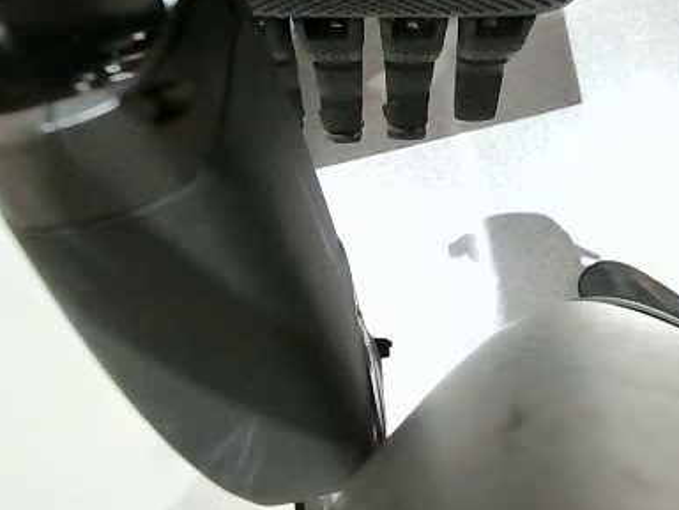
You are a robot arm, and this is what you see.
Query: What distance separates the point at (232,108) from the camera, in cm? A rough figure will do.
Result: roughly 6 cm
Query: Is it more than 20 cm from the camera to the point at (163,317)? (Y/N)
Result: N
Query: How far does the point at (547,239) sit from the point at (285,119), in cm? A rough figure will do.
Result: roughly 61 cm
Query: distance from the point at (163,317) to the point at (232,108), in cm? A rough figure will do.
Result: roughly 3 cm
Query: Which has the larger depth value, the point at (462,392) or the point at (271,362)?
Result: the point at (462,392)
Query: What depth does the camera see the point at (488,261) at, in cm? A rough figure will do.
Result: roughly 65 cm
